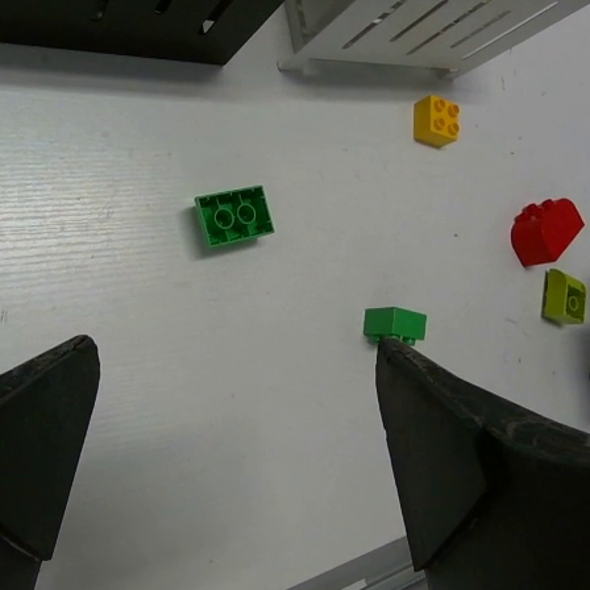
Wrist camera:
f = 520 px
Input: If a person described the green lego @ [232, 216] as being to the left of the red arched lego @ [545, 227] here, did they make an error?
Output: no
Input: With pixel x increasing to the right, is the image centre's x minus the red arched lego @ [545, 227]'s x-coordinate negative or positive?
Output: negative
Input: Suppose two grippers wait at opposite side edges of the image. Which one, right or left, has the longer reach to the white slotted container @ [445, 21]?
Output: left
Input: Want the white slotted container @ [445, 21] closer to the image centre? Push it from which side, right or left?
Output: right
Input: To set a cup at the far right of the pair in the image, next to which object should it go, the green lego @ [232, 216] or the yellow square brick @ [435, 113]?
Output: the yellow square brick
